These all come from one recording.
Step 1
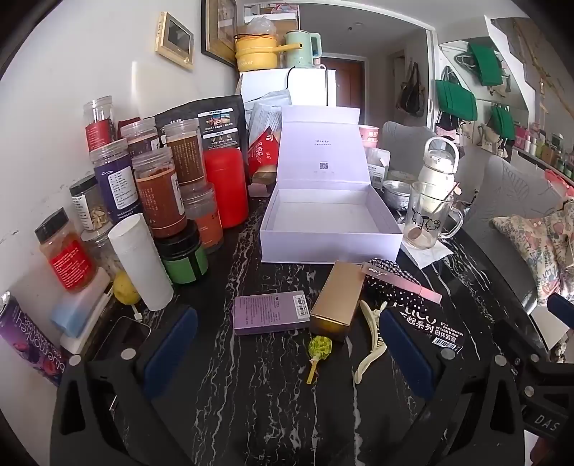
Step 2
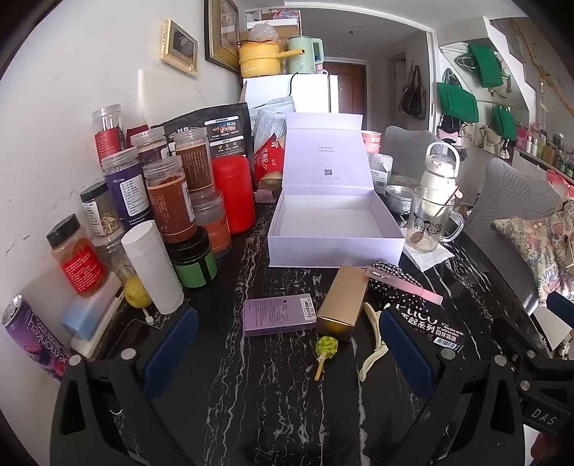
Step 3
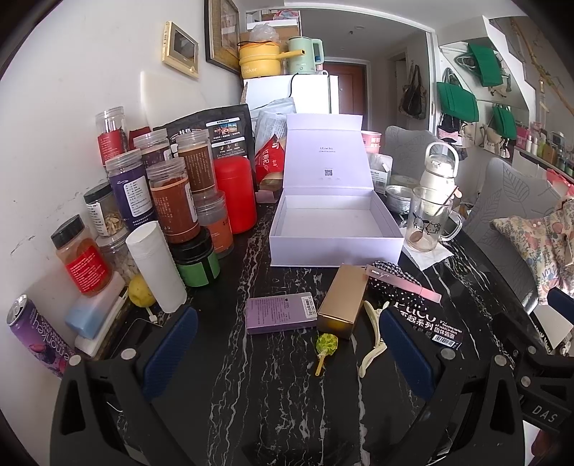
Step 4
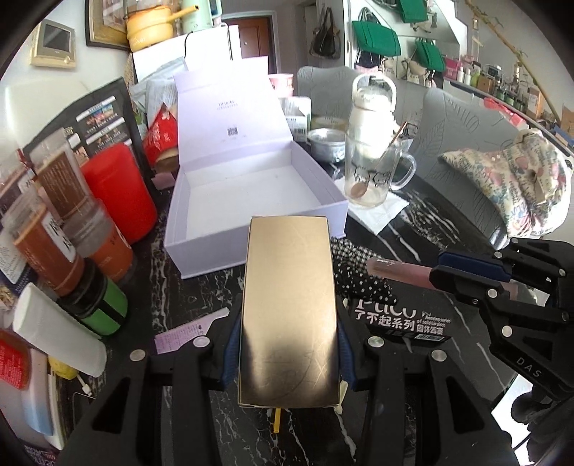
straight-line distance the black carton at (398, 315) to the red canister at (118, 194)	38.3 cm
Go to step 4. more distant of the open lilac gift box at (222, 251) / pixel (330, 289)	the open lilac gift box at (222, 251)
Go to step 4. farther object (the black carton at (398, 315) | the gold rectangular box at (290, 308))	the black carton
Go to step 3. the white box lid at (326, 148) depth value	55.3 cm
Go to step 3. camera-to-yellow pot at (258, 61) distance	83.6 cm
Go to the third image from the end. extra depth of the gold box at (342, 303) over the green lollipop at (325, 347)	3.4 cm
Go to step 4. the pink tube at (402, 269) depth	14.6 cm
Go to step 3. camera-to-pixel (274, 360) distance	22.8 cm
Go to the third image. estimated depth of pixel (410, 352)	7.2 cm
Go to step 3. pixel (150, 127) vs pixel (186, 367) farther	pixel (150, 127)
